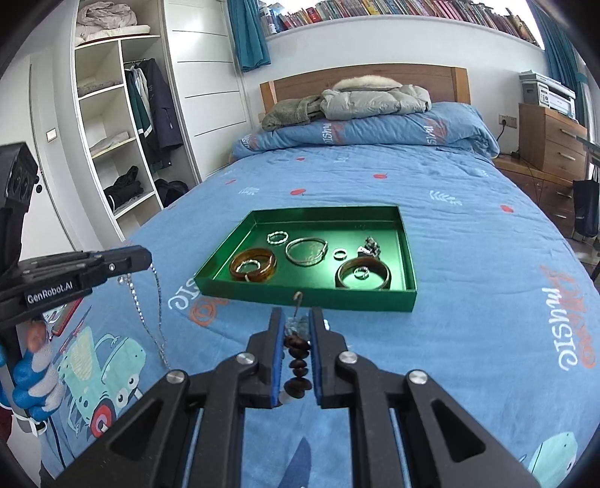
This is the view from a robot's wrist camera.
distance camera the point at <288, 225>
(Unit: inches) Close to 18.3 inches.
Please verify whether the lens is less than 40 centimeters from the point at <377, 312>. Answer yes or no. Yes.
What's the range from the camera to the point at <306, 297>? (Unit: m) Its depth is about 0.270 meters.
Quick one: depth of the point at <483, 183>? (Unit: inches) It's 20.4 inches away.
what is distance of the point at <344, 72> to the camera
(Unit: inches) Depth: 48.3 inches.
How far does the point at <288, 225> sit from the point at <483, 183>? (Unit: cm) The distance is about 62.3 centimeters.
